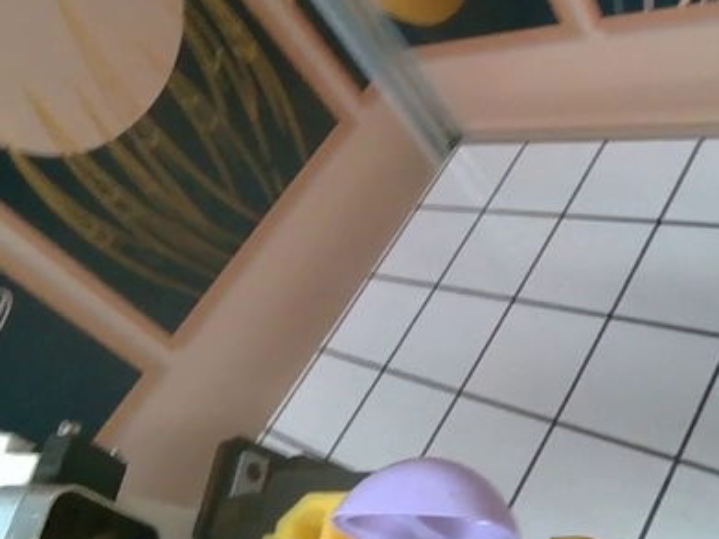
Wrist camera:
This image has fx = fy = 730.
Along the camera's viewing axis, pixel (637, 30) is 63.5 cm out.
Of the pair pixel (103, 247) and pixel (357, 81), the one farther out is pixel (357, 81).
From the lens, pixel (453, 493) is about 15.8 cm away.
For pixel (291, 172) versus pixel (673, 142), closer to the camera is pixel (673, 142).
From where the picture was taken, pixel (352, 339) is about 75.2 cm away.
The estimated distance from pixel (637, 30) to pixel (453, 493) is 58.8 cm.
